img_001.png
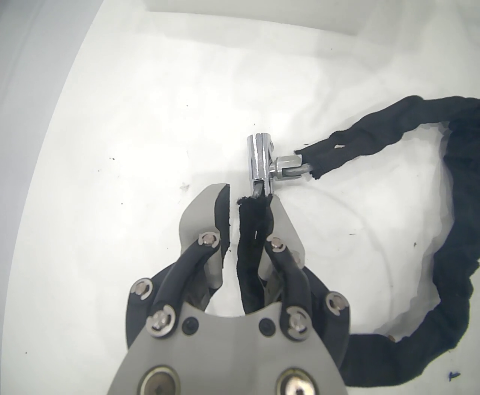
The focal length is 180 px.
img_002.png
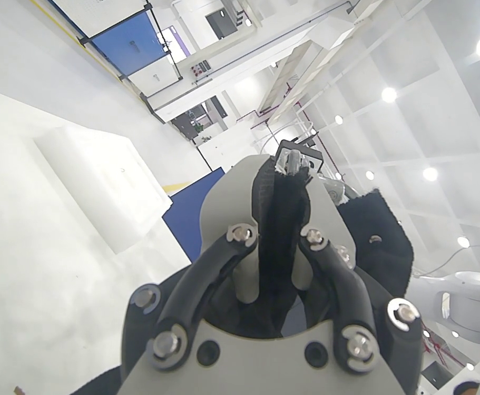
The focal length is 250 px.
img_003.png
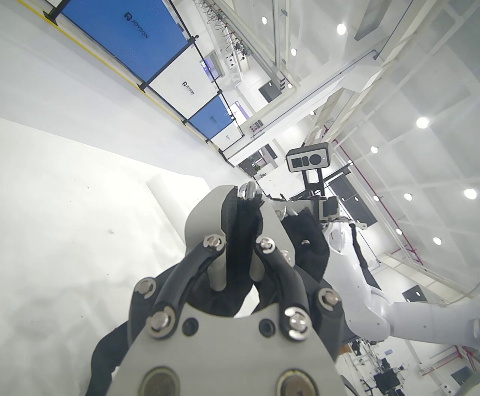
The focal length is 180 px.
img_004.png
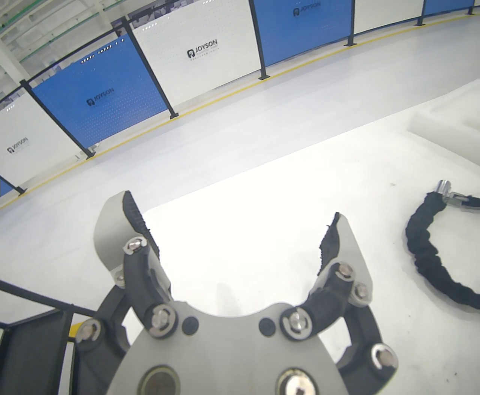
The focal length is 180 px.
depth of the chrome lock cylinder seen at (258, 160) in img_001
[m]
0.128 metres
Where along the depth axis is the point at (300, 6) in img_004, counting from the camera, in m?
2.046 metres
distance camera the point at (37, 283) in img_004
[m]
1.264 metres
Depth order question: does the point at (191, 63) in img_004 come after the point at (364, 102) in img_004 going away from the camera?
yes
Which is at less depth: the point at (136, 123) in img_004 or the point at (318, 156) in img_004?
the point at (318, 156) in img_004
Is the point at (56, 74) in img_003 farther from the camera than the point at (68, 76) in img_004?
no
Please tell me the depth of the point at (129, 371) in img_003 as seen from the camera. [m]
0.047 metres
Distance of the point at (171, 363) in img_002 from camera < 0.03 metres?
no
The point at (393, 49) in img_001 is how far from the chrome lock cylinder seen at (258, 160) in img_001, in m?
0.139 metres
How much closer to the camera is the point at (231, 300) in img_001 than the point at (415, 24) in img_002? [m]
2.770 metres
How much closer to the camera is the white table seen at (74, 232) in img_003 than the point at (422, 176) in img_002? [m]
4.135 metres
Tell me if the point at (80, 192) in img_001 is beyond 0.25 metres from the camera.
no
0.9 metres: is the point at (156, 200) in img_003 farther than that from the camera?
no
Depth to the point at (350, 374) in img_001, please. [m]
0.112 metres
